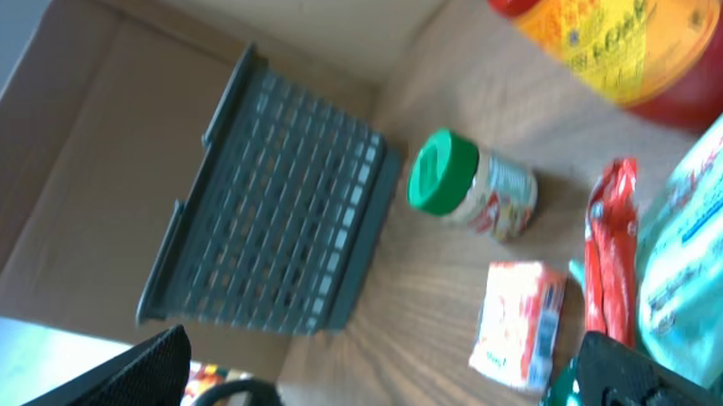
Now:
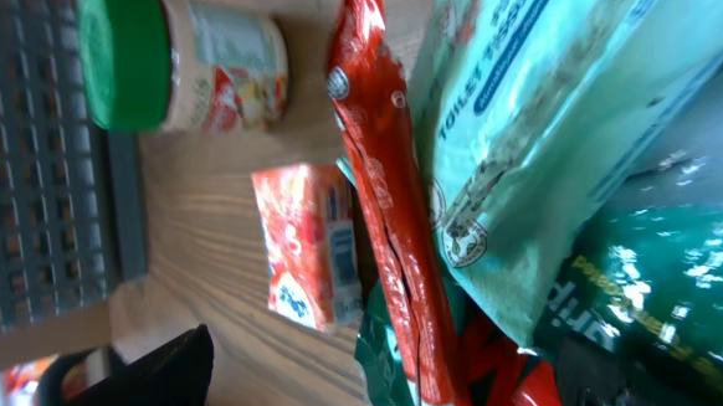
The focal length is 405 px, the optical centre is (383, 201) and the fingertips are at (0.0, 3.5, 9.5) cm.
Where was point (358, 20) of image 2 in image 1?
[618, 182]
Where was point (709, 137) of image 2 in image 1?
out of view
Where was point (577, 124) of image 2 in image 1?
out of view
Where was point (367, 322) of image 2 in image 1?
[551, 393]
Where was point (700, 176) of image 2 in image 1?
out of view
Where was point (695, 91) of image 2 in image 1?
out of view
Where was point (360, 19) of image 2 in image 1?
[620, 182]
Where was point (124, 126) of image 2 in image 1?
[429, 209]
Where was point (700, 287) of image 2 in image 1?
out of view
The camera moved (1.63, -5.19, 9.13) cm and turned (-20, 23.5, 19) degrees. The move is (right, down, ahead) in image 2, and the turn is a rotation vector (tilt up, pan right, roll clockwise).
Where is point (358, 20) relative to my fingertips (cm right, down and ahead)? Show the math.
Same point in image 1: (618, 182)
Lens distortion: too large to triangulate
Estimated depth ≈ 9.4 cm
Right of the camera = (x − centre x) × depth / focal length = (358 − 383) × 9.4 / 405 = -0.6 cm
Down from the camera = (y − centre y) × depth / focal length = (20 − 201) × 9.4 / 405 = -4.2 cm
From the fingertips = (right, down, depth) − fingertips = (-0.6, -4.2, 9.4) − (0.0, 3.5, 9.5) = (-0.6, -7.7, -0.1) cm
Is that point where the fingertips would close? no
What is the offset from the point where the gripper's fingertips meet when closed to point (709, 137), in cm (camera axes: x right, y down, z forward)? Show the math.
Same point in image 1: out of view, so can't triangulate
Estimated depth ≈ 8.4 cm
Right of the camera = (x − centre x) × depth / focal length = (709 − 383) × 8.4 / 405 = 6.8 cm
Down from the camera = (y − centre y) × depth / focal length = (137 − 201) × 8.4 / 405 = -1.3 cm
From the fingertips = (right, down, depth) − fingertips = (6.8, -1.3, 8.4) − (0.0, 3.5, 9.5) = (6.8, -4.8, -1.1) cm
Is that point where the fingertips would close? no
